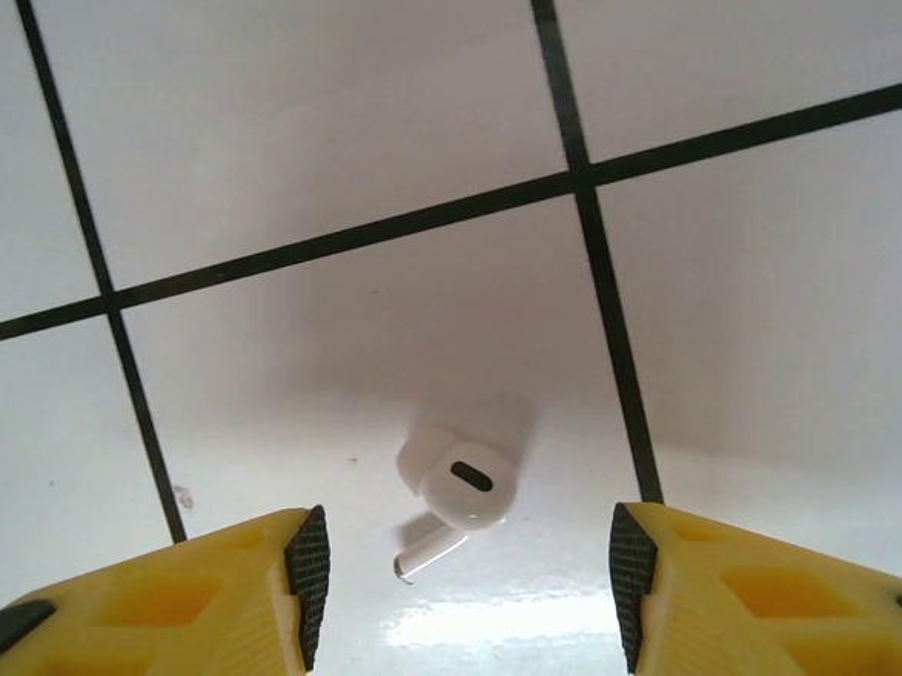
How far do I shift left or right to line up with the small white stemmed earbud?
=> right 1mm
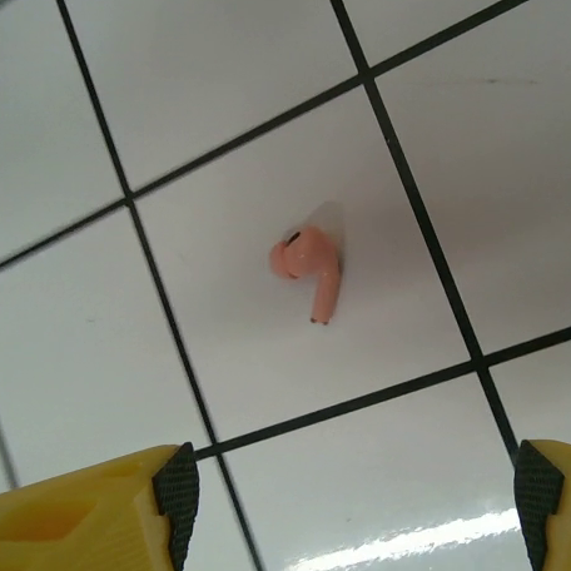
How far do I shift left or right to line up with the pink earbud?
=> left 13mm
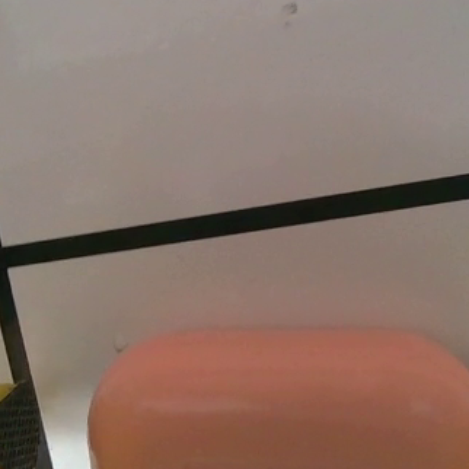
How far do I shift left or right to line up with the pale rounded block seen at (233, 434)?
=> left 3mm
